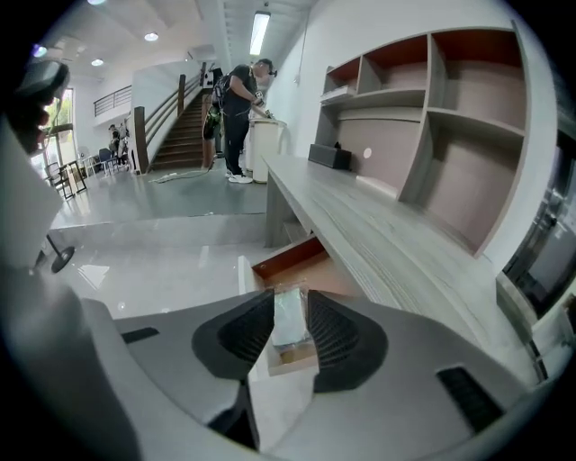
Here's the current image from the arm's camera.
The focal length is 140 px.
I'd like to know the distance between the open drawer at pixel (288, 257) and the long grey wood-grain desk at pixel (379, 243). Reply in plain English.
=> The 3D distance between the open drawer at pixel (288, 257) and the long grey wood-grain desk at pixel (379, 243) comes to 17.2 cm.
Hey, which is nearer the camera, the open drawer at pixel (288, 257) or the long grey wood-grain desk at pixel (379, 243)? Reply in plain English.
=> Looking at the open drawer at pixel (288, 257) and the long grey wood-grain desk at pixel (379, 243), the camera sits closer to the long grey wood-grain desk.
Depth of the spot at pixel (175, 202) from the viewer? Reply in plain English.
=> In camera coordinates, the spot at pixel (175, 202) has a depth of 101.2 cm.
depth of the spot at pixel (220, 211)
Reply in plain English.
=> The range from the camera to the spot at pixel (220, 211) is 97.5 cm.
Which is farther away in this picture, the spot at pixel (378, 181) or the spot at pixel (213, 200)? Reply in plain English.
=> Of the spot at pixel (378, 181) and the spot at pixel (213, 200), the one farther from the camera is the spot at pixel (213, 200).
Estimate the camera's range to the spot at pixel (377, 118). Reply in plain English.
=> Measured from the camera, the spot at pixel (377, 118) is 44.5 cm away.
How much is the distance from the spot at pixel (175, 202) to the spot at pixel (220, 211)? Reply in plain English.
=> The straight-line distance between the spot at pixel (175, 202) and the spot at pixel (220, 211) is 52.5 cm.
